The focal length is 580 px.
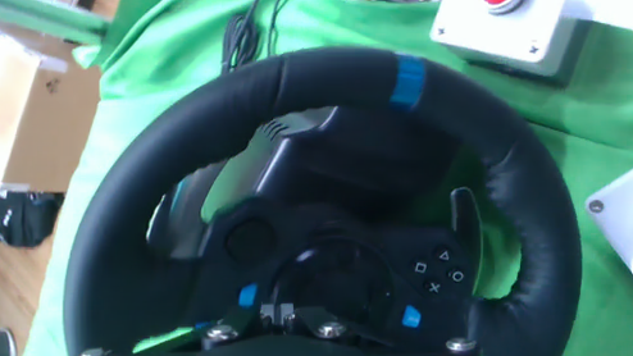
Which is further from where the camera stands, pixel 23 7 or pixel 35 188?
pixel 35 188

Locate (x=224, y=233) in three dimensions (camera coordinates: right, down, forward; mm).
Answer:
(-47, 29, 296)

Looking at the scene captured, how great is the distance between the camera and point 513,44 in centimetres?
35.7

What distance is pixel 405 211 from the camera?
39.0cm

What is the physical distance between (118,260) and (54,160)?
5.380 ft

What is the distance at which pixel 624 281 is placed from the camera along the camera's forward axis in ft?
1.275

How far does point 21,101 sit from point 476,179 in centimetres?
153.3

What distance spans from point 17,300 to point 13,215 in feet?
1.293

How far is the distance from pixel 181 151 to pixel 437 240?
5.91 inches

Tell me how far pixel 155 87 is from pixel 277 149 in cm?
31.6

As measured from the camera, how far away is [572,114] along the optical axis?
1.316ft

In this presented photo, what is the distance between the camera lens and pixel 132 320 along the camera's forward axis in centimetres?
28.7

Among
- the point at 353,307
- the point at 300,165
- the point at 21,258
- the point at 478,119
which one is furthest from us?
the point at 21,258

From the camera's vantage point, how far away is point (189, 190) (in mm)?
327

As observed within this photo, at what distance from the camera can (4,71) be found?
1654 millimetres

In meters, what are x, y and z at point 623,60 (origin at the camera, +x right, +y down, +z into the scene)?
(0.203, -0.078, 0.394)

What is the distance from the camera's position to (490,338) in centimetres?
33.7

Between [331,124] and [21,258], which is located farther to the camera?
[21,258]

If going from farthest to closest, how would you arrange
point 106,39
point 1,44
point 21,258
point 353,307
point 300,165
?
1. point 21,258
2. point 1,44
3. point 106,39
4. point 300,165
5. point 353,307

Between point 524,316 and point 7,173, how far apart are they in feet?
5.428

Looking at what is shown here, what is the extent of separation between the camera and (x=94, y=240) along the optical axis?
0.267m

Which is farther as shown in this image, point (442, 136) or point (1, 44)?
point (1, 44)

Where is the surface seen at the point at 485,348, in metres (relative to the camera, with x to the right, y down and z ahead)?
(0.095, 0.097, 0.339)
